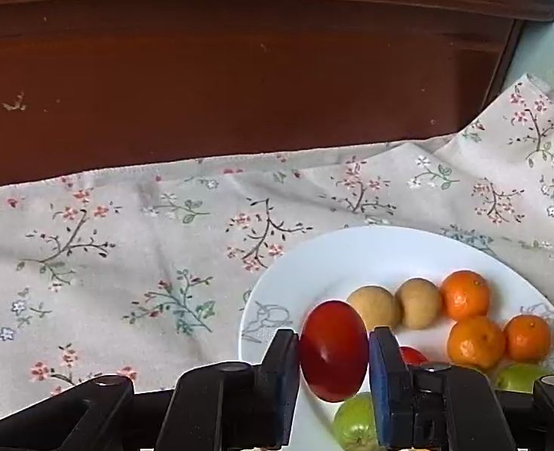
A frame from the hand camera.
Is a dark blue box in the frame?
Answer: no
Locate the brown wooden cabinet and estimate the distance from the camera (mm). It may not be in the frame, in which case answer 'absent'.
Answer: 203,42, 329 mm
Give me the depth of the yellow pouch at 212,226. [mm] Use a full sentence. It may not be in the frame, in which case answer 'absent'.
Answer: absent
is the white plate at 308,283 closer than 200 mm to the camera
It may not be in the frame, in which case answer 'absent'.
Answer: no
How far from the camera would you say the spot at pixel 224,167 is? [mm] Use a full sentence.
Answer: The camera is separated from the spot at pixel 224,167 by 389 mm.
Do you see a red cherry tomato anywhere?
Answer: yes
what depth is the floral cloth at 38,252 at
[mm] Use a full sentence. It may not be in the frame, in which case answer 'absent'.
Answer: From the lens, the floral cloth at 38,252 is about 318 mm away.
